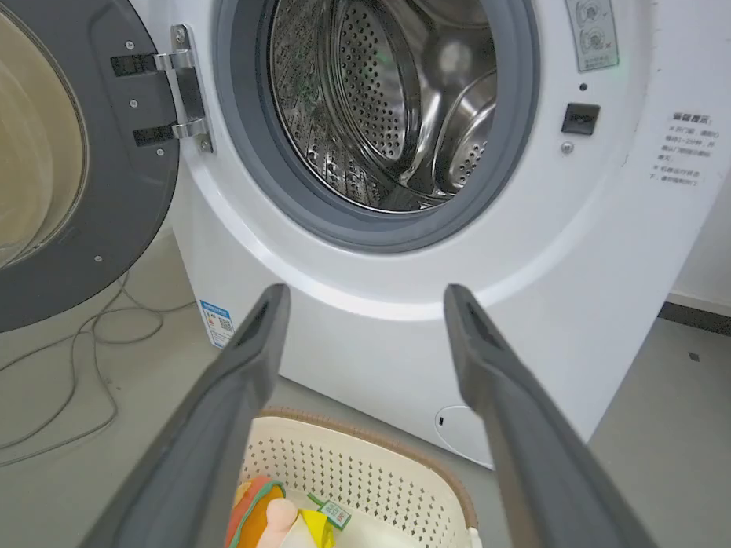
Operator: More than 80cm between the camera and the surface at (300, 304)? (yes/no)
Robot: No
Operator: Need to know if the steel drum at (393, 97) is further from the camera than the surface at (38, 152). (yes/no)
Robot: Yes
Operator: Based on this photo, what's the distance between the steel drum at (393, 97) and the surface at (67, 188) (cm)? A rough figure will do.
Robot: ~55cm
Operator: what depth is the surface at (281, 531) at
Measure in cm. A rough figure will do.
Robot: ~42cm
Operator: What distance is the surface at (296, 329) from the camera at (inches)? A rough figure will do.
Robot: ~22in
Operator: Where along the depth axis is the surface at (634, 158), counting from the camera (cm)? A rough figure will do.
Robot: ~27cm
